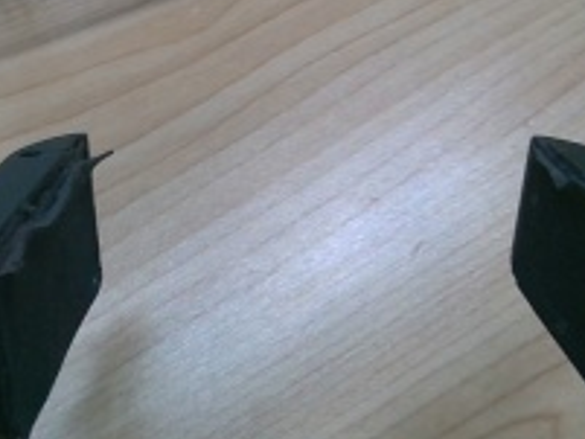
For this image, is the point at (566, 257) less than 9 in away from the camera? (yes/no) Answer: yes
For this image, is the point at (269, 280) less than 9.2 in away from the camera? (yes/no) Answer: yes
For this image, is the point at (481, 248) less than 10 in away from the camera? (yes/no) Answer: yes
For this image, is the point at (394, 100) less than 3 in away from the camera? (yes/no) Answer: no
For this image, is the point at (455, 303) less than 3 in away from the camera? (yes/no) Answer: no
